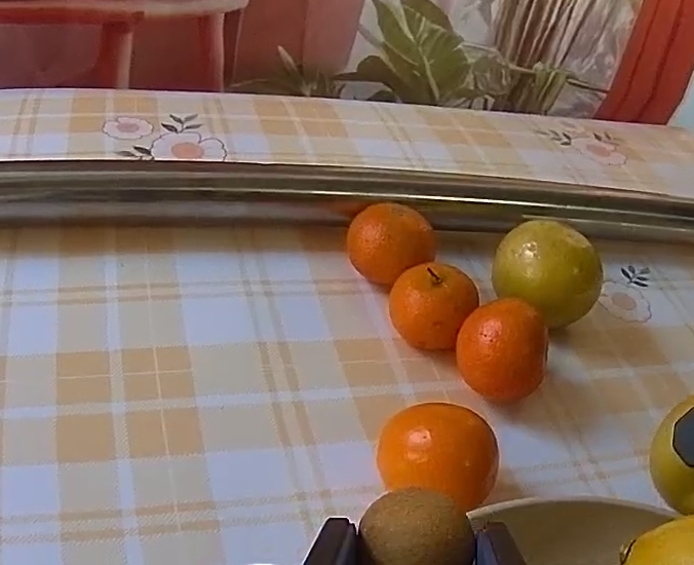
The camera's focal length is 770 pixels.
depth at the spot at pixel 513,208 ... 14.1in
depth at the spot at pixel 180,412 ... 10.0in
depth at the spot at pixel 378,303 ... 12.5in
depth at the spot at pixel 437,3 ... 28.5in
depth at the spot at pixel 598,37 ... 29.7in
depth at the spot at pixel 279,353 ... 11.2in
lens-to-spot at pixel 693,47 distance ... 30.4in
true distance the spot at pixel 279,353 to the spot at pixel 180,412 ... 1.9in
